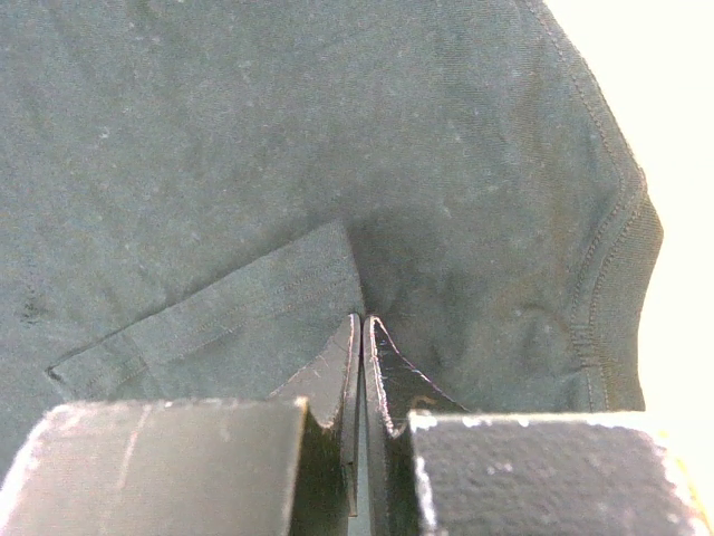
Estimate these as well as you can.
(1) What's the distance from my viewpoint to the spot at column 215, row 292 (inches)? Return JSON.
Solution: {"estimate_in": 7.6}
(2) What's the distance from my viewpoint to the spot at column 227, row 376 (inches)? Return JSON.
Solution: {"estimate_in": 8.2}
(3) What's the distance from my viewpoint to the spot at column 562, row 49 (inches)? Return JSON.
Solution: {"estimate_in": 6.0}
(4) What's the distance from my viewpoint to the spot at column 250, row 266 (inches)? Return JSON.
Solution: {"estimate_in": 7.4}
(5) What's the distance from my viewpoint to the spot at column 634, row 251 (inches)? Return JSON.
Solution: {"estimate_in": 6.9}
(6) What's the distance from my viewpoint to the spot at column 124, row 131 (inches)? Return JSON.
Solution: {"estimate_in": 6.9}
